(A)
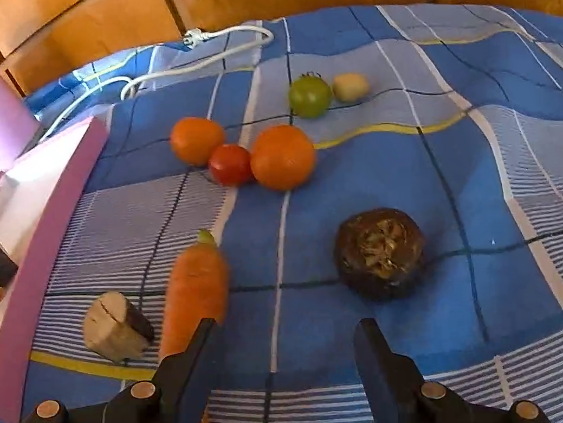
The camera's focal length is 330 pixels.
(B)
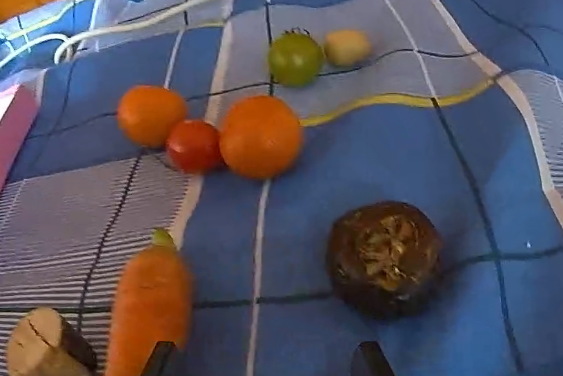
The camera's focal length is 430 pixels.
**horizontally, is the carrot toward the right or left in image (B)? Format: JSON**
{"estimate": "left"}

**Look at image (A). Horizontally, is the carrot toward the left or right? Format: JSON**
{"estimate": "left"}

